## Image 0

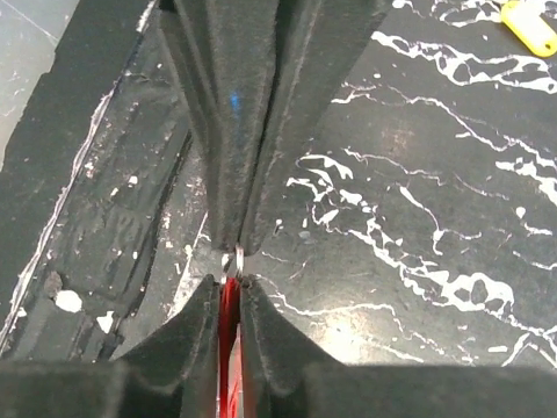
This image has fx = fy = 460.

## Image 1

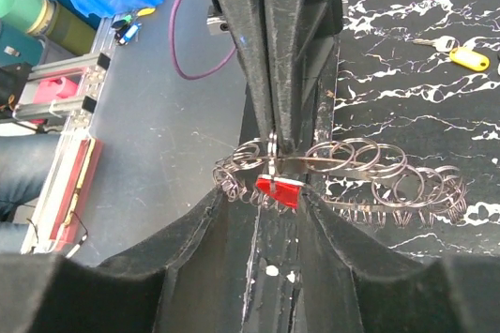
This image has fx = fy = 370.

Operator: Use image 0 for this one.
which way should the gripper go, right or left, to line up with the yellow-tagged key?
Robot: Right.
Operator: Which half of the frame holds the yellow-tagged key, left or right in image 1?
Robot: Right.
